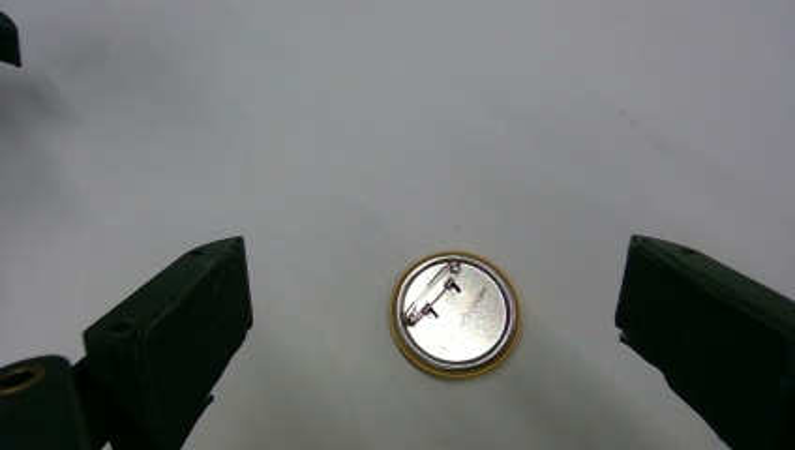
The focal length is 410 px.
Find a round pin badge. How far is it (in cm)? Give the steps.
Pixel: (454, 314)
Opposite edges: (390, 315), (518, 315)
Size in the image = 518 - 390 = 128 px
True size ≈ 4.2 cm
Depth = focal length * true size / size in the image = 410 * 4.2 / 128 = 13.5 cm
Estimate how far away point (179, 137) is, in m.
0.191
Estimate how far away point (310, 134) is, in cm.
18.5
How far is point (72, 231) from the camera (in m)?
0.169
